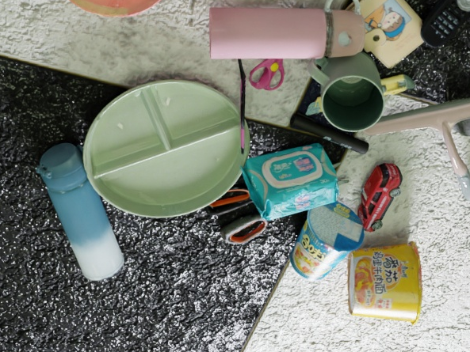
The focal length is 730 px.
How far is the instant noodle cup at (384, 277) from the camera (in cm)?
121.4
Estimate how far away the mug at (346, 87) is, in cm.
98.4
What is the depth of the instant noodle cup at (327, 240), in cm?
115.9
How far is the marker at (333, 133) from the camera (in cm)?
108.6
